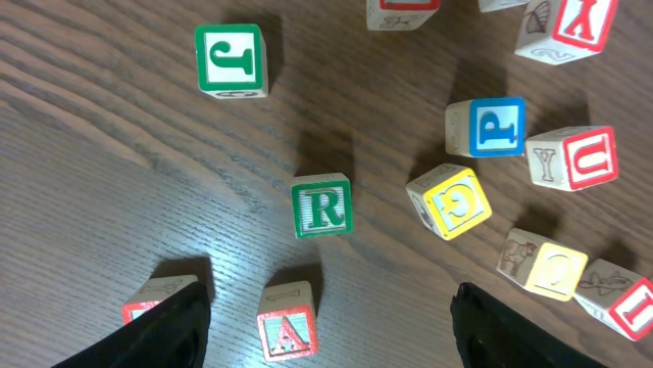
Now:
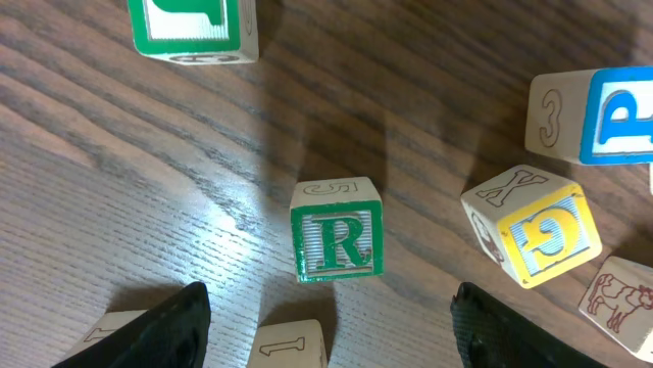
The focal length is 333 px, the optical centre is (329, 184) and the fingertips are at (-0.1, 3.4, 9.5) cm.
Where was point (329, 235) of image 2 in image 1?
[316, 205]
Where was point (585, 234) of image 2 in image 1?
[479, 202]
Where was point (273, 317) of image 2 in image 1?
[275, 279]
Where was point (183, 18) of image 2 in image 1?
[229, 70]
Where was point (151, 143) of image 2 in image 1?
[193, 151]
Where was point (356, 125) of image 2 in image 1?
[333, 137]
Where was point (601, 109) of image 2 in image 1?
[478, 123]
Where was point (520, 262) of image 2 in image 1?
[441, 221]
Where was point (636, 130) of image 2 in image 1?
[500, 135]
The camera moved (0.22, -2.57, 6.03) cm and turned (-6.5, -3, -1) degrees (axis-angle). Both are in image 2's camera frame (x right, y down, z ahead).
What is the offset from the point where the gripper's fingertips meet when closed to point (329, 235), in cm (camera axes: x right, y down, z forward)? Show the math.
Same point in image 1: (316, 205)
Lens distortion: small
Without the rotation = (316, 205) rotated by (6.5, 3, 1) degrees = (333, 167)
Parallax in y = 167 − 235 = -68 px
Pixels from centre = 167 − 184 = -17 px
Depth = (focal length × move down − pixels from centre × move ahead) / parallax = (333 × (-2.57) − (-17) × 6.03) / (-68) = (-855.81 − (-102.51)) / (-68) = -753.3 / (-68) = 11.1 cm
Right of the camera = (x − centre x) × depth / focal length = (329 − 329) × 11.1 / 333 = 0.0 cm
Down from the camera = (y − centre y) × depth / focal length = (235 − 184) × 11.1 / 333 = 1.7 cm
Offset = (right, down, depth) − fingertips = (0.0, 1.7, 11.1) − (-0.1, 3.4, 9.5) = (0.1, -1.7, 1.6) cm
Between the fingers? no
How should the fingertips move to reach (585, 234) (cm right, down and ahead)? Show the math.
Same point in image 1: (479, 202)
Lens distortion: small
Without the rotation = (479, 202) rotated by (6.5, 3, 1) degrees = (500, 167)
Parallax in x = 500 − 585 = -85 px
Pixels from centre = 500 − 329 = 171 px
Depth = (focal length × move right − pixels from centre × move ahead) / parallax = (333 × 0.22 − 171 × 6.03) / (-85) = (73.26 − 1031.13) / (-85) = -957.87 / (-85) = 11.3 cm
Right of the camera = (x − centre x) × depth / focal length = (585 − 329) × 11.3 / 333 = 8.7 cm
Down from the camera = (y − centre y) × depth / focal length = (234 − 184) × 11.3 / 333 = 1.7 cm
Offset = (right, down, depth) − fingertips = (8.7, 1.7, 11.3) − (-0.1, 3.4, 9.5) = (8.8, -1.7, 1.8) cm
Between the fingers? no
